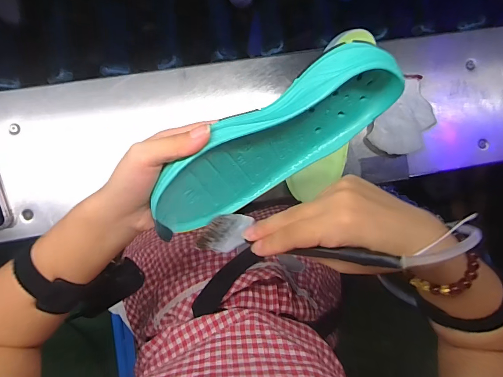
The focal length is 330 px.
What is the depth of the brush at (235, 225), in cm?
25.5
